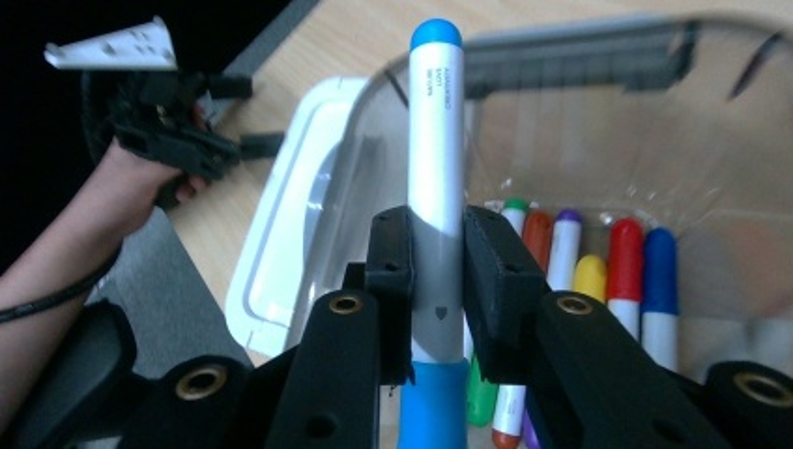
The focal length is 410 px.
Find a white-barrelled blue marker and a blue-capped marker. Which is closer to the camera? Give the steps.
White-barrelled blue marker: pixel (432, 397), depth ≈ 9.2 cm
Blue-capped marker: pixel (659, 304), depth ≈ 20.7 cm
Comparison: 9.2 < 20.7
Answer: white-barrelled blue marker
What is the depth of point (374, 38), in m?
0.380
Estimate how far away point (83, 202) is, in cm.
34.5
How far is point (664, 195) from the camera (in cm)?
24.0
